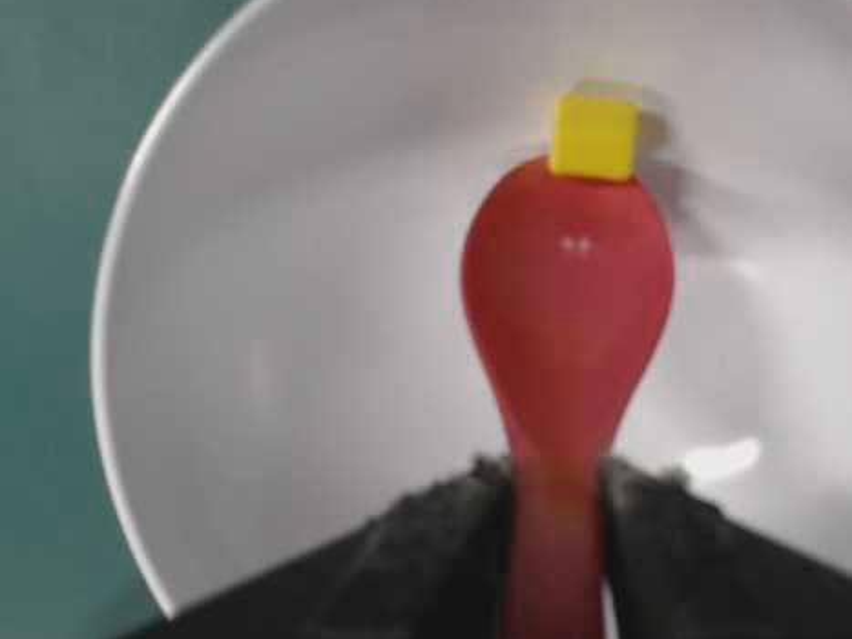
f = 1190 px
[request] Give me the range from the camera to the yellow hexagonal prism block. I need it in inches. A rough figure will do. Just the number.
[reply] 8
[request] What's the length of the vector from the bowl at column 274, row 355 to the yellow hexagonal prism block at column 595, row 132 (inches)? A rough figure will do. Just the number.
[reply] 3
